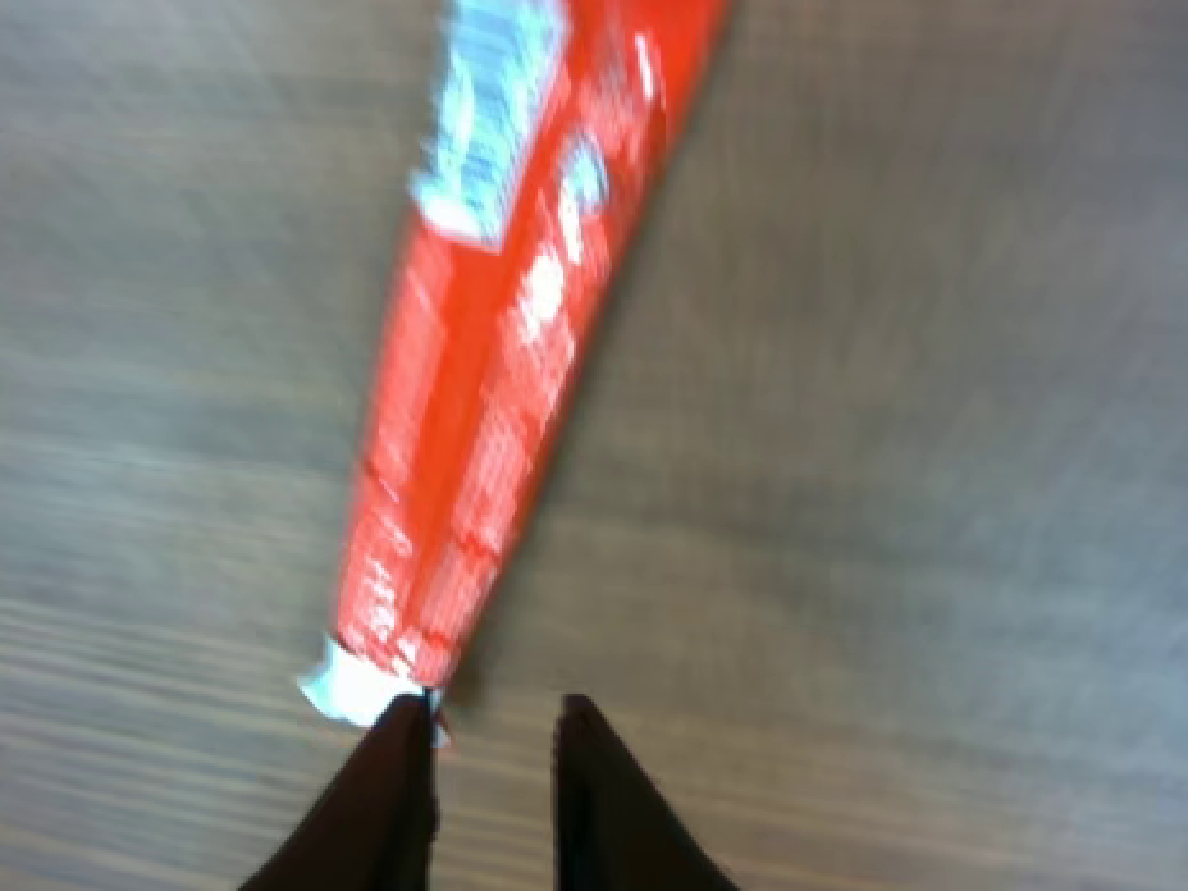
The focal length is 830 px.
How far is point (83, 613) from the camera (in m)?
0.189
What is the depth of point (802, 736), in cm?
16.6
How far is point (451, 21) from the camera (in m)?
0.114
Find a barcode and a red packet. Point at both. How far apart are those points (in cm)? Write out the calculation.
Barcode: at (505, 34), depth ≈ 11.1 cm
Red packet: at (579, 44), depth ≈ 11.0 cm
Gap across the image ≈ 1.0 cm
Depth gap = 11.1 - 11.0 = 0.1 cm
Distance = sqrt(gap across the image^2 + depth gap^2) = sqrt(1.0^2 + 0.1^2) = 1.0 cm
